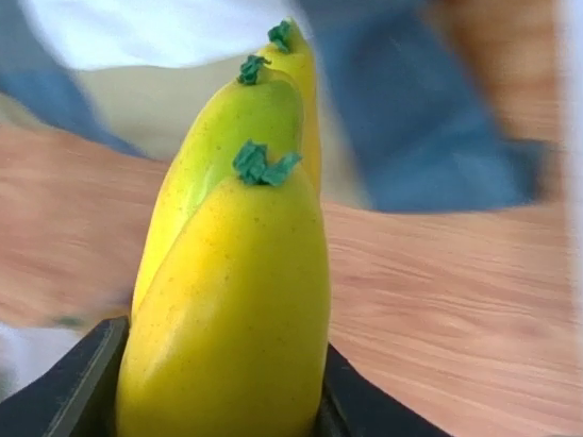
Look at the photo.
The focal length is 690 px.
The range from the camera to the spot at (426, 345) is 41.4 cm.
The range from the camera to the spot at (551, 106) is 38.0 cm.
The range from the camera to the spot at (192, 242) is 9.0 cm.
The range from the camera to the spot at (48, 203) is 75.9 cm.
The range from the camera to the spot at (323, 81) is 35.7 cm.
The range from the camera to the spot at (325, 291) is 9.7 cm.
